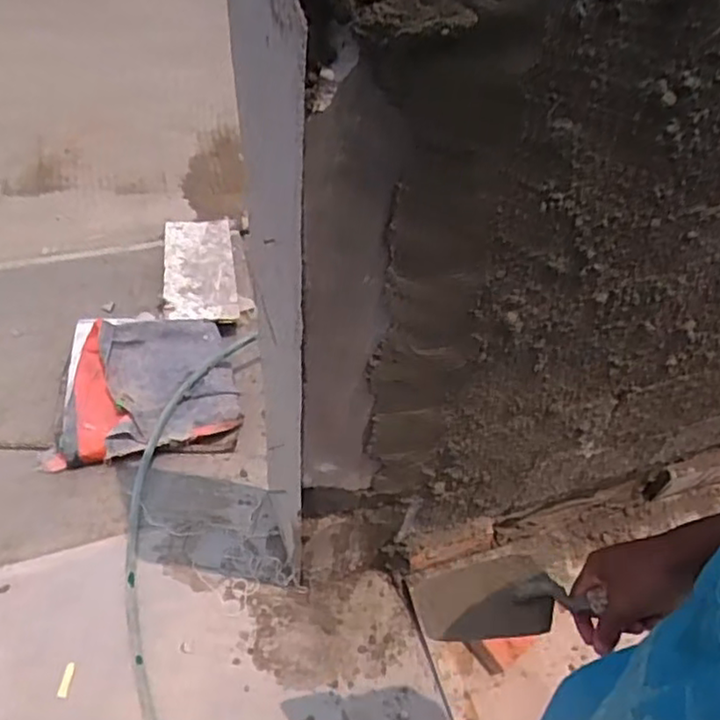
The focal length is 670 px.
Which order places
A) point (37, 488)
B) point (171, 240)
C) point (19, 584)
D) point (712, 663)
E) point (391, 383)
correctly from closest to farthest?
1. point (712, 663)
2. point (391, 383)
3. point (19, 584)
4. point (37, 488)
5. point (171, 240)

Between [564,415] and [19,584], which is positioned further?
[19,584]

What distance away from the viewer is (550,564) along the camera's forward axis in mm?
1381

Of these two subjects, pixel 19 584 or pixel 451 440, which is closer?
pixel 451 440

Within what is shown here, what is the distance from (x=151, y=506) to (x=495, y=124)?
1.141 m

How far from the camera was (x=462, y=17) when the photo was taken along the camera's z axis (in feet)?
1.670

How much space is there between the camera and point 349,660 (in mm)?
1269

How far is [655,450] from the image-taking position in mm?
1313

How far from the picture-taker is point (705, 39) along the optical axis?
0.595 m

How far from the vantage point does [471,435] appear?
3.353ft

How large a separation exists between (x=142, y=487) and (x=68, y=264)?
782mm

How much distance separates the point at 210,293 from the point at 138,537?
69.0 cm

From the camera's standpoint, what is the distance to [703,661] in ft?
0.917

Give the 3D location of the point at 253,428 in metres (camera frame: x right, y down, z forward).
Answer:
(-0.245, 0.157, 1.546)

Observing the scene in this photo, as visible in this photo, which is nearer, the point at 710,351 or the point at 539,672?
the point at 710,351

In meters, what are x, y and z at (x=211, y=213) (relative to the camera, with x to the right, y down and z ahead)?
(-0.487, -0.479, 2.201)

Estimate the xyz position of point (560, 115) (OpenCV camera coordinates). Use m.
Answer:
(0.179, -0.218, 0.600)

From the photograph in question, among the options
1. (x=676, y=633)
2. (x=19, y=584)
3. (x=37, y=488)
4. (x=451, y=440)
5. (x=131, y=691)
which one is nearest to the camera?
(x=676, y=633)

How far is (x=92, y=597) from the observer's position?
1.310 m

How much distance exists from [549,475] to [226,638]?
68.4 cm

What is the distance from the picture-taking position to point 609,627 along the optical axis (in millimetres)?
615

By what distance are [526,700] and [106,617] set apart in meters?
0.801

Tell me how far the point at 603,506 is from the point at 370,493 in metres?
0.618
